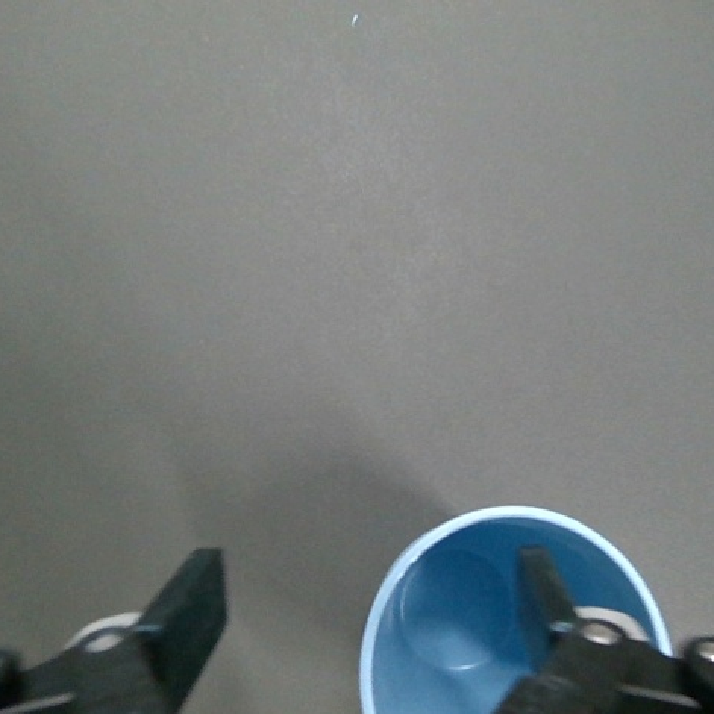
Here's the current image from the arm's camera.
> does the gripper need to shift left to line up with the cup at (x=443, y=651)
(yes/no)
no
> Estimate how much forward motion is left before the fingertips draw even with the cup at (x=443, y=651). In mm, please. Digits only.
60
